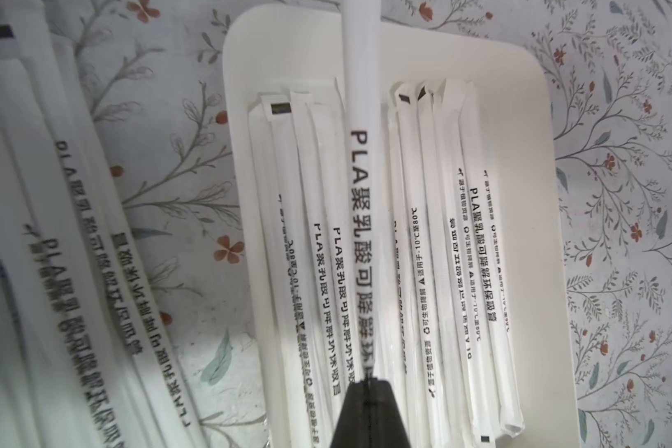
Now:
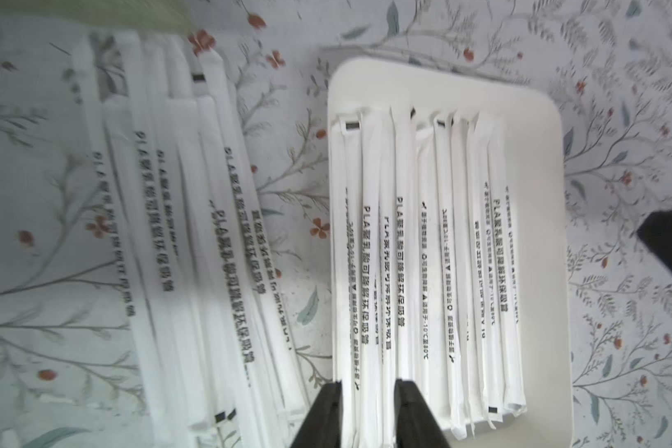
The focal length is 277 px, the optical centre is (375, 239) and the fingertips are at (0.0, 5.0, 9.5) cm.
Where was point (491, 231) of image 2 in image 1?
[470, 227]
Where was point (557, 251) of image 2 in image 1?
[551, 245]
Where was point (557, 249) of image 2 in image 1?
[551, 242]
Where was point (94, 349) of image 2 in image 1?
out of view
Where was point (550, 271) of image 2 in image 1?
[544, 268]
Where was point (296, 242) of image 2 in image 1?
[193, 271]
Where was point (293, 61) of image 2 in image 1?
[172, 11]
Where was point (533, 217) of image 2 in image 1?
[519, 205]
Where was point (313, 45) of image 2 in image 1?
out of view
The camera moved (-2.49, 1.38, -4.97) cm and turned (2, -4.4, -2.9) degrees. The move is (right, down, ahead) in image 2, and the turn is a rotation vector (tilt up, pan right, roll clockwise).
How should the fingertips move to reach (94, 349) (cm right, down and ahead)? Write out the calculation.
Same point in image 1: out of view, so can't triangulate
Depth by eye ≈ 15.2 cm
Right of the camera ≈ -15.5 cm
Down from the camera ≈ 5.7 cm
From the fingertips = (right, down, depth) - fingertips = (-15.5, 5.7, 15.2) - (0.0, 5.0, 9.5) = (-15.5, 0.7, 5.7) cm
Would closing now pinch that exact spot? no
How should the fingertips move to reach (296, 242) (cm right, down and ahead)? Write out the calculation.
Same point in image 1: (193, 271)
Lens distortion: small
With the camera's turn undone = (193, 271) rotated by (-2, 4.4, 2.9) degrees = (220, 271)
Parallax in x = 220 - 296 = -76 px
Pixels from centre = 220 - 375 = -155 px
Depth = (focal length × move right - pixels from centre × move ahead) / parallax = (277 × (-2.49) - (-155) × (-4.97)) / (-76) = (-689.73 - 770.35) / (-76) = -1460.08 / (-76) = 19.2 cm
Right of the camera = (x - centre x) × depth / focal length = (296 - 375) × 19.2 / 277 = -5.5 cm
Down from the camera = (y - centre y) × depth / focal length = (242 - 239) × 19.2 / 277 = 0.2 cm
From the fingertips = (right, down, depth) - fingertips = (-5.5, 0.2, 19.2) - (0.0, 5.0, 9.5) = (-5.5, -4.8, 9.7) cm
Would closing now pinch that exact spot? no
